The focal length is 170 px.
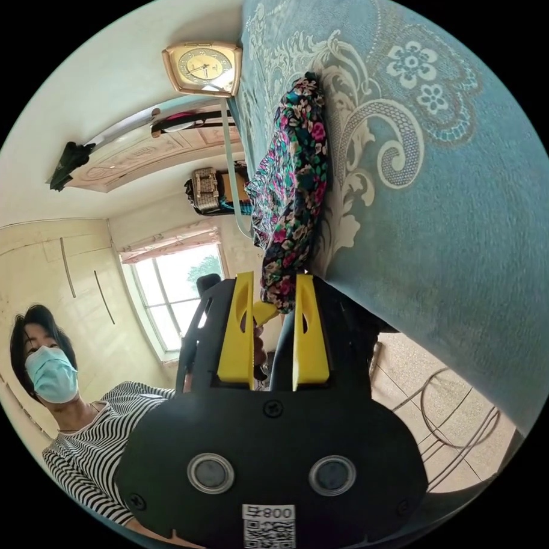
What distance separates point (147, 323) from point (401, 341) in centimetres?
481.3

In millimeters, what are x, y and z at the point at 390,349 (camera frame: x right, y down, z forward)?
(696, 438, 806)

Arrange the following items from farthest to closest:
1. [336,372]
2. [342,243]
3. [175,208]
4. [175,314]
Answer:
[175,314], [175,208], [342,243], [336,372]

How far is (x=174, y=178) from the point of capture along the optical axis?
2066 millimetres

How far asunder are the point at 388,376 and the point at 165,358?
5031 mm

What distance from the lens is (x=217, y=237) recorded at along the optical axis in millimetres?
3101

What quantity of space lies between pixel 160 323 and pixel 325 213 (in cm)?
480.0

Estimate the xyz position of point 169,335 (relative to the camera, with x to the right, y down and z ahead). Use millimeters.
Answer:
(-2827, 1600, 3829)

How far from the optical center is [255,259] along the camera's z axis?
3.459 meters

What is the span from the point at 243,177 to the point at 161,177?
118.9cm

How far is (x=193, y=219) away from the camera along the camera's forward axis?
2.911 m

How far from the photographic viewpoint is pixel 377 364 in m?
0.939

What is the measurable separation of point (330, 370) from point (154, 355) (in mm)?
5164

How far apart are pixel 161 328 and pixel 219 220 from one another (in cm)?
318.2

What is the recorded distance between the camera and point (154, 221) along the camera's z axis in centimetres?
276.9

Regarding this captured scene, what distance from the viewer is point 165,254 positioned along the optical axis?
302.6 centimetres

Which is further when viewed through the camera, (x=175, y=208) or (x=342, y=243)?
(x=175, y=208)

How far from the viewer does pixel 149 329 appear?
3.458m

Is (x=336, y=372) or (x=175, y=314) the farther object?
(x=175, y=314)

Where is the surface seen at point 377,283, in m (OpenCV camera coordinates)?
(0.081, 0.006, 0.118)

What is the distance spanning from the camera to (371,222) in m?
0.116

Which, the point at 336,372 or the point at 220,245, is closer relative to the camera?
the point at 336,372

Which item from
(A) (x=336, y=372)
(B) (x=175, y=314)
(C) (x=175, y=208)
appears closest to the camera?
(A) (x=336, y=372)
